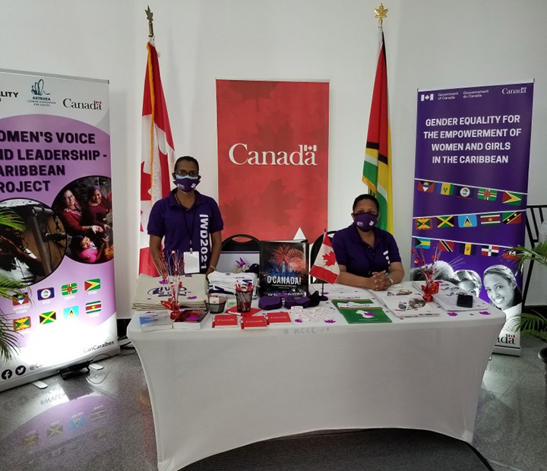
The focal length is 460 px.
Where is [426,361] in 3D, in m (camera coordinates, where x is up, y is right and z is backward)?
(-0.61, 0.73, -2.18)

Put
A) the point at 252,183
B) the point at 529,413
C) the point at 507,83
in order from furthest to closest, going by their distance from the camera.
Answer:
the point at 252,183, the point at 507,83, the point at 529,413

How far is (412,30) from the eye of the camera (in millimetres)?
3943

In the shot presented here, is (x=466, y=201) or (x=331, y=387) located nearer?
(x=331, y=387)

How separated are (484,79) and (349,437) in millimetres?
3242

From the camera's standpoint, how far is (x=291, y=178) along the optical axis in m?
3.97

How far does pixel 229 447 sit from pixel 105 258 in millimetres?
1850

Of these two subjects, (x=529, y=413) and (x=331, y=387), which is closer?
(x=331, y=387)

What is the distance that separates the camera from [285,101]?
12.8 feet

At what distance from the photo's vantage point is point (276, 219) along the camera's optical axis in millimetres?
4023

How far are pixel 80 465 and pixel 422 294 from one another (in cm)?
196

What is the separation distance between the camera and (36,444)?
2457mm

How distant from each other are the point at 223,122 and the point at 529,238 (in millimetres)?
2865

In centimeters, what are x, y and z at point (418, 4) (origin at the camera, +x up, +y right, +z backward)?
(198, 125, -391)

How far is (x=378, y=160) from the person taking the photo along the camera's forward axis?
12.5 ft

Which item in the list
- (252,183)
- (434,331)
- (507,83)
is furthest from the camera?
(252,183)

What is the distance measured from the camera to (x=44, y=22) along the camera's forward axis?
3.51 meters

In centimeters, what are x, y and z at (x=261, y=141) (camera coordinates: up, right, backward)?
(81, -10, -391)

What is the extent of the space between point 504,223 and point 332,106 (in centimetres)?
172

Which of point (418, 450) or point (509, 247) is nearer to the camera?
point (418, 450)

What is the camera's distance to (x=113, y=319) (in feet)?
11.7

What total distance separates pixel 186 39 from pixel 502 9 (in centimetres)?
271

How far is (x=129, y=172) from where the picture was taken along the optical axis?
390 cm
